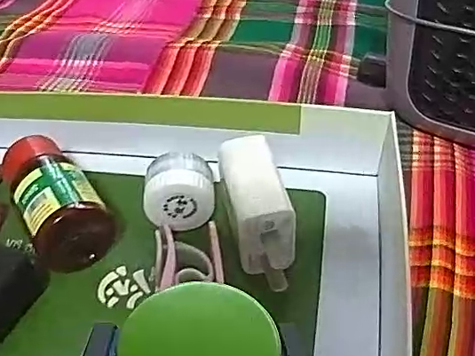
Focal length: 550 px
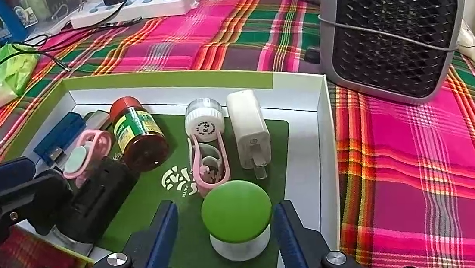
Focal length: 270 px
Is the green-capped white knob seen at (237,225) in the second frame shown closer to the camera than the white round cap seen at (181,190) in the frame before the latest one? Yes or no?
Yes
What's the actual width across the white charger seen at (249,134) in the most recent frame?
1.9 cm
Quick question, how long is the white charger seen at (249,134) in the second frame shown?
5.8 cm
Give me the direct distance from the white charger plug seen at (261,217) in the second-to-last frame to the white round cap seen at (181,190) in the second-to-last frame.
3.6 cm
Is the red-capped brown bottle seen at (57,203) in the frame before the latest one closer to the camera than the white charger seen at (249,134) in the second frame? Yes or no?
No
